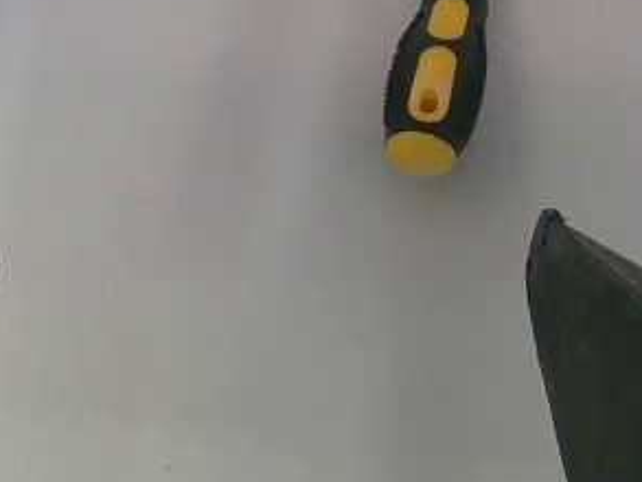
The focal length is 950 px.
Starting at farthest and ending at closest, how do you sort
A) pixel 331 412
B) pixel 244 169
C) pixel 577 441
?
pixel 244 169
pixel 331 412
pixel 577 441

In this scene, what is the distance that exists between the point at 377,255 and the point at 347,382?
3.5 centimetres

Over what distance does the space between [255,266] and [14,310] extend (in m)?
0.065

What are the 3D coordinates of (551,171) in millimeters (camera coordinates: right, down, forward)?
(62, -19, 259)

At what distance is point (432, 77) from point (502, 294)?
0.058 metres

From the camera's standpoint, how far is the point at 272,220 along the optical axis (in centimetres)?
25.8

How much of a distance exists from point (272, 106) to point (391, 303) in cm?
6.8

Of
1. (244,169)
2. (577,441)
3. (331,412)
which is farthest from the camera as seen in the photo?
(244,169)

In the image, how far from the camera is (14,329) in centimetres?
24.9

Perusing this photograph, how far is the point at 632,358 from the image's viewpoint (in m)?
0.111

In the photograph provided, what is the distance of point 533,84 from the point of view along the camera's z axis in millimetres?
270

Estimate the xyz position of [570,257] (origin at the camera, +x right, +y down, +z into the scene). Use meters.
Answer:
(0.034, 0.002, 0.131)

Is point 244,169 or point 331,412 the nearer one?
point 331,412

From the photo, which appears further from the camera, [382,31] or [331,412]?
[382,31]

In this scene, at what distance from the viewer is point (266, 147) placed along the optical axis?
0.266 metres

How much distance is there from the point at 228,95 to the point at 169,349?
3.03 inches

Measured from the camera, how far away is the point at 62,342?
0.247 meters

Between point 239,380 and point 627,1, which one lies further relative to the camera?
point 627,1

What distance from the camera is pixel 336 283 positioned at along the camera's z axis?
25.0 centimetres

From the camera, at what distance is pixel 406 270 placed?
0.250 metres

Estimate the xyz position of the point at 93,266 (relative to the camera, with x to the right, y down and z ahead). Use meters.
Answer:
(-0.062, 0.007, 0.255)

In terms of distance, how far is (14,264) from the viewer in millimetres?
256

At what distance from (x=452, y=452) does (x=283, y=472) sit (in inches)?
1.59
